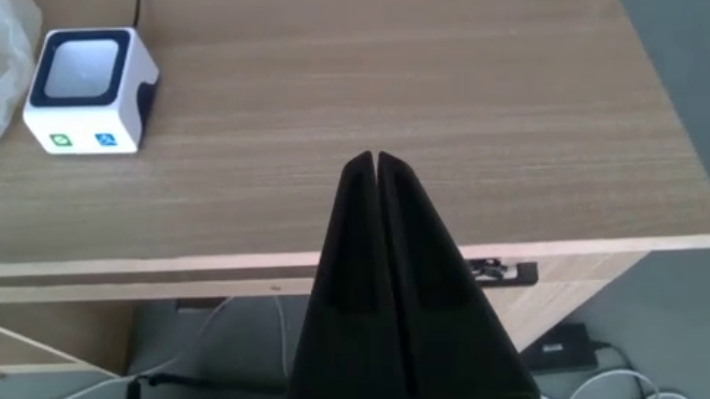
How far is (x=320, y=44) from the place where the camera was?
528 millimetres

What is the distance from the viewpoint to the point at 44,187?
0.435m

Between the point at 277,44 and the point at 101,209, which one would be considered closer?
the point at 101,209

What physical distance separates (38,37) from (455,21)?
0.480 m

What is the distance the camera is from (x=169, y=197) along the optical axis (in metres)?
0.430

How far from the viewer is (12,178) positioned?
439 millimetres

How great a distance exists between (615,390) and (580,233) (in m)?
0.821

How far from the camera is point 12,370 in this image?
3.384ft

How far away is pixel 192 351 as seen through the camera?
1.045 m

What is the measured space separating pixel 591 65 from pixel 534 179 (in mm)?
166

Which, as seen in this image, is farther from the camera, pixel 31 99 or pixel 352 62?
pixel 352 62

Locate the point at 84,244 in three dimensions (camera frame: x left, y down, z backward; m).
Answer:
(0.237, 0.039, -0.407)

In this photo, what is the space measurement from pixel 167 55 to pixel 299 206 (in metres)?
0.247

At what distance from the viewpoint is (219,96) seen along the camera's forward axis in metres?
0.490

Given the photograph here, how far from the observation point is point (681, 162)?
46.0 cm

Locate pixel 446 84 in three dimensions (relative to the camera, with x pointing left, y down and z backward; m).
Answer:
(-0.095, -0.120, -0.499)

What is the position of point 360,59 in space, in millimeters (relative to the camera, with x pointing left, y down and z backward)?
(-5, -152, -517)

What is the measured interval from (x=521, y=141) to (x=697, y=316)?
97.9 centimetres

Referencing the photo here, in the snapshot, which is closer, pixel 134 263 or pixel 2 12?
pixel 134 263

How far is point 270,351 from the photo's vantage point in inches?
41.19

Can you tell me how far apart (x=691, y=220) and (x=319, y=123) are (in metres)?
0.345
